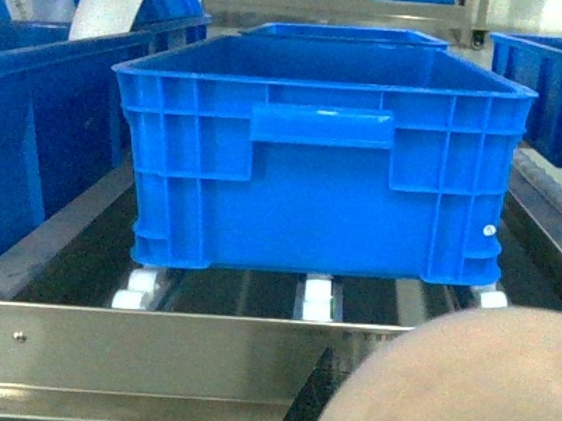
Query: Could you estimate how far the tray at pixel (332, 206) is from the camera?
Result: The camera is 44.3cm from the tray at pixel (332, 206).
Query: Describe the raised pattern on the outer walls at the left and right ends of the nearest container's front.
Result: They have raised ribs running across and up and down, forming a grid.
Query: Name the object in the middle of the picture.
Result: It is a blue plastic crate.
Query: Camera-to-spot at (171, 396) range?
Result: 41.6cm, roughly.
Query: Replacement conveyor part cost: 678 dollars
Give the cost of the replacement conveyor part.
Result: The replacement conveyor part costs 678 dollars.
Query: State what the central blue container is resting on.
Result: A rack with white rollers
